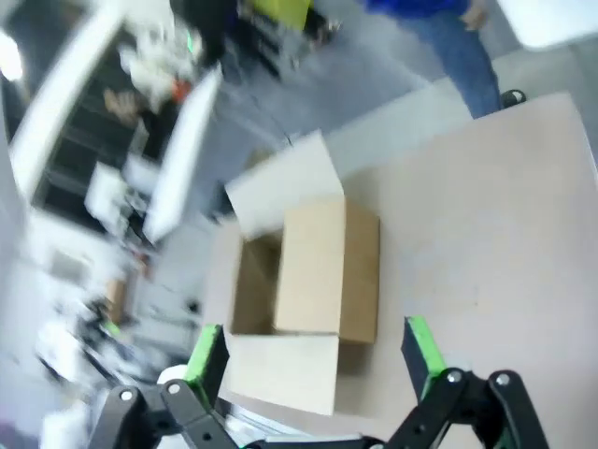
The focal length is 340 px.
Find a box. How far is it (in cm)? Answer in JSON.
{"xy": [314, 272], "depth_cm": 58.0}
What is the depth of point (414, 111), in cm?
179.5
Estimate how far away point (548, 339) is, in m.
0.350
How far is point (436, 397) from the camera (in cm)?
8.7
